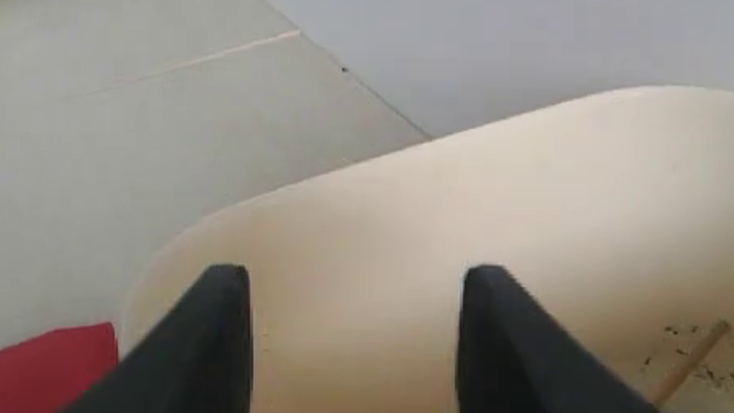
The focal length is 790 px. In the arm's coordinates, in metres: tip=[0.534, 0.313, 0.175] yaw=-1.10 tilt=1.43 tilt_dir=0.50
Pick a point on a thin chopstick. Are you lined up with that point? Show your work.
Thin chopstick: at (686, 363)
Going straight down, the gripper lands: below the picture
Gap right in the picture ≈ 0.116 m
Gap up in the picture ≈ 0.163 m
Picture right, in the arm's axes = (cos(yaw), sin(yaw)) = (cos(-1.10), sin(-1.10)) = (0.454, -0.891)
Picture up, in the arm's axes = (-sin(yaw), cos(yaw)) = (0.891, 0.454)
Move = gap right × picture right + gap up × picture up = 0.116 × (0.454, -0.891) + 0.163 × (0.891, 0.454) = (0.198, -0.029) m
Target = tip + move = (0.534, 0.313) + (0.198, -0.029) = (0.732, 0.284) m
Length of the move = √(0.198² + (-0.029)²) = 0.200 m
Lined up (within 0.02 m)? 0.200 ≥ 0.02, so no
